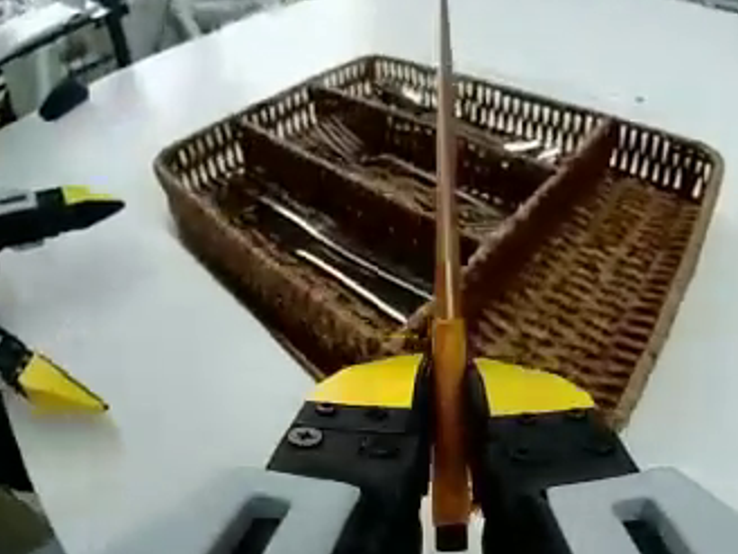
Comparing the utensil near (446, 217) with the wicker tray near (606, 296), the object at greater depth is the wicker tray.
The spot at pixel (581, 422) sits 0.08m from the camera.
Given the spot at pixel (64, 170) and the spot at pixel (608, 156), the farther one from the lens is the spot at pixel (64, 170).
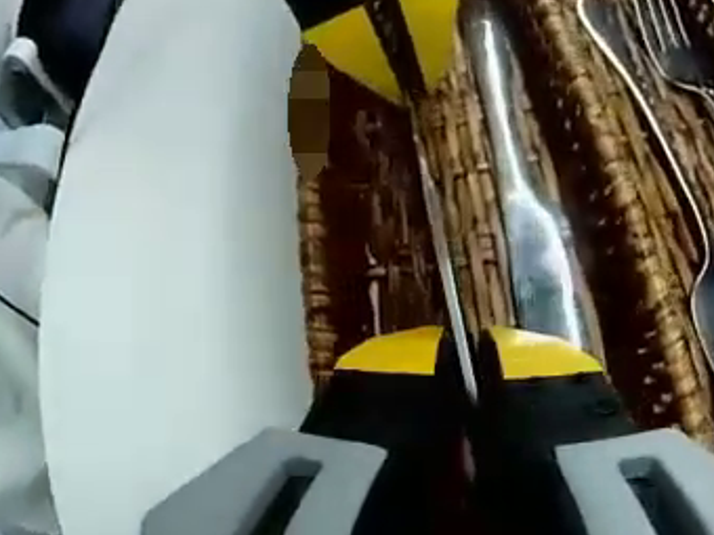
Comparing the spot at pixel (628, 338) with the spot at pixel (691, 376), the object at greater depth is the spot at pixel (628, 338).
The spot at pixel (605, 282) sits 0.12m from the camera.
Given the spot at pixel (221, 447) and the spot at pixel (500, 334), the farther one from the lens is the spot at pixel (221, 447).
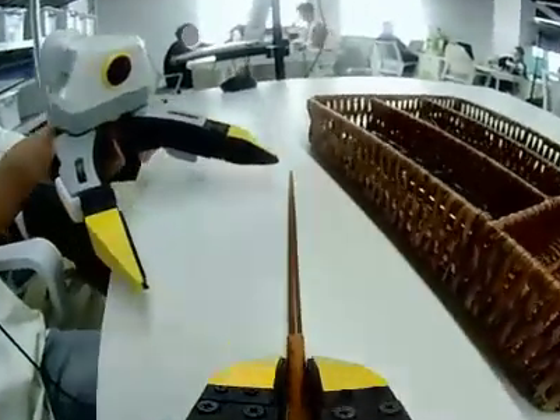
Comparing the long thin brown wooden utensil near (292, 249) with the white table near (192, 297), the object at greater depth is the long thin brown wooden utensil.
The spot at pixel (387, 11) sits 3.04m from the camera.
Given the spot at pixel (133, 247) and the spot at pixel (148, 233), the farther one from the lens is the spot at pixel (148, 233).
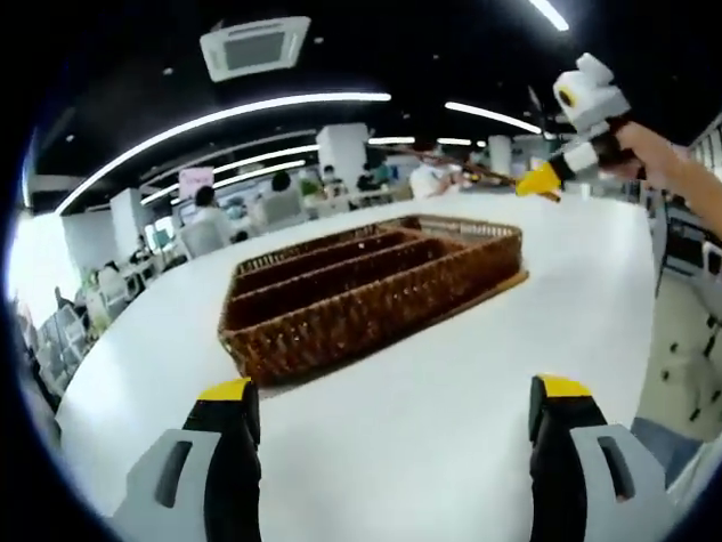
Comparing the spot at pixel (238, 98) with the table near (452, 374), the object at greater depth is the spot at pixel (238, 98).
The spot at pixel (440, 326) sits 0.20m from the camera.
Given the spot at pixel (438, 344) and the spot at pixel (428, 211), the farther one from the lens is the spot at pixel (428, 211).
